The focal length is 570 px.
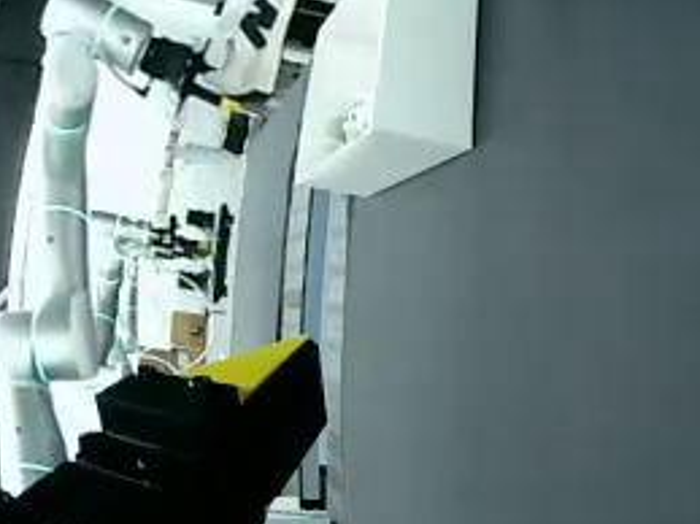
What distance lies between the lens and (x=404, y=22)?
26.55 inches

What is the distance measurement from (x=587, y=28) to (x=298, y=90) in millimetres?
1470

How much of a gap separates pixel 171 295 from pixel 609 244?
13.662ft

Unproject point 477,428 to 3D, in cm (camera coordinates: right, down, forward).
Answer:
(14.0, 20.2, 65.2)

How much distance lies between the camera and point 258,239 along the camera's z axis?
223.5 centimetres

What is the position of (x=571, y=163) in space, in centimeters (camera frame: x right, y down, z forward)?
(21.5, -9.4, 51.6)

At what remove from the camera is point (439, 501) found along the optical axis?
73.7 cm

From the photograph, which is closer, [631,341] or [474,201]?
[631,341]

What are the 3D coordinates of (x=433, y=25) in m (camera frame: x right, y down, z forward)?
(0.101, -0.307, 0.690)

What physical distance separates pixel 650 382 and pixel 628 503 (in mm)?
116

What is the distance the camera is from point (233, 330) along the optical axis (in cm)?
275.4

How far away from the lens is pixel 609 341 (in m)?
0.456

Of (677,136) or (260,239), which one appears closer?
(677,136)

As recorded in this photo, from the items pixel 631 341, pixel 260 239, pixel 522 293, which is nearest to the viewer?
pixel 631 341

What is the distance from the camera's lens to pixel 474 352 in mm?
670

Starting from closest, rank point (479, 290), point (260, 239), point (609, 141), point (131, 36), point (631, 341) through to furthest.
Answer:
point (631, 341) < point (609, 141) < point (479, 290) < point (131, 36) < point (260, 239)

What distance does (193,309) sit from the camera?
429.9 centimetres

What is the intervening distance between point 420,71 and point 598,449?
48.6cm

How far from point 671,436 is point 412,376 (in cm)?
47.2

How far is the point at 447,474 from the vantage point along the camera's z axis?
0.719 meters

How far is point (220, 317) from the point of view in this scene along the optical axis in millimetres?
4250

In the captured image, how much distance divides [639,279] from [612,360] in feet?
0.254

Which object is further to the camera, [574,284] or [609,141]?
[574,284]
